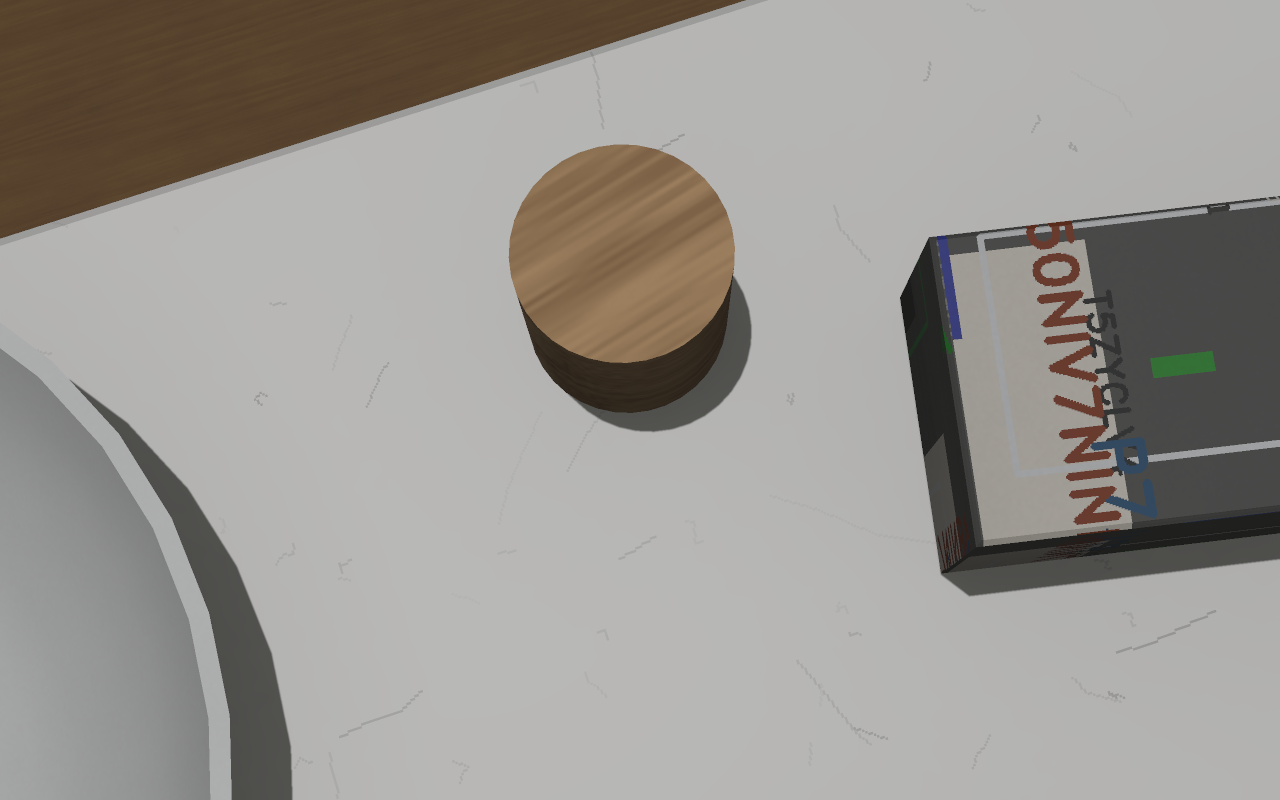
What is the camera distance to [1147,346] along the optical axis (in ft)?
0.90

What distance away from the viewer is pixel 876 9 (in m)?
0.32

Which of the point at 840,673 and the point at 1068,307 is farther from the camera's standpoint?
the point at 840,673

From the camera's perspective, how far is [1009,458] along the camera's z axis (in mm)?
271

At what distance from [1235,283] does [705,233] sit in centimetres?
7.7

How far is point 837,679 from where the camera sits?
302 mm

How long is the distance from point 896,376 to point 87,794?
14.3 centimetres

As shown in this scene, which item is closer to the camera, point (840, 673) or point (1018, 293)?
point (1018, 293)

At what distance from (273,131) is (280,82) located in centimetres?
2.8

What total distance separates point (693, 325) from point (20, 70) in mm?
866

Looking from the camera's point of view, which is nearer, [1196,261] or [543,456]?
[1196,261]

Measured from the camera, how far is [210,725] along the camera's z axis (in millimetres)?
268

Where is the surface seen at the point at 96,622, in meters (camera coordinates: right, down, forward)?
(-0.083, 0.034, 0.291)

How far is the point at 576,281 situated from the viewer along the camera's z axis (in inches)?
10.85

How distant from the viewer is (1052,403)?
0.893 feet

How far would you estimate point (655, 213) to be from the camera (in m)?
0.28

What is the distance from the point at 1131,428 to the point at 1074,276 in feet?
0.08

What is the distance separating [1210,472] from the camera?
27.0cm

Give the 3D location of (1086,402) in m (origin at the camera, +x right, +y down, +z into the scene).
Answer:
(0.064, 0.000, 0.272)

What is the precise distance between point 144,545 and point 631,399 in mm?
77

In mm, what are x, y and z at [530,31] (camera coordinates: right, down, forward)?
(-60, -203, 1048)
